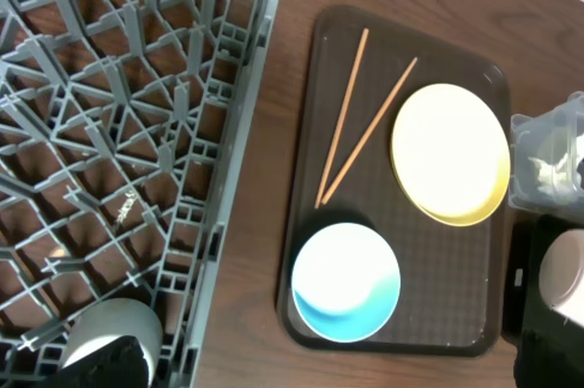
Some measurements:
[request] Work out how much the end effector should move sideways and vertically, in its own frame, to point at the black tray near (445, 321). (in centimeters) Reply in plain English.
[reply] It's 15.3 cm right and 26.5 cm down in the gripper's frame.
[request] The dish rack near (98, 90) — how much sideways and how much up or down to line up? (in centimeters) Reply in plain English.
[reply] Shift it 21.4 cm left and 1.8 cm up.
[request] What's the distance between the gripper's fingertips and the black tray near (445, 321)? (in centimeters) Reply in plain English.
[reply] Close to 43.8 cm.
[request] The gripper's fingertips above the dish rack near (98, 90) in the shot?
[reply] No.
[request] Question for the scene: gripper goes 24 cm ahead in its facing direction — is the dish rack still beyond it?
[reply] Yes.
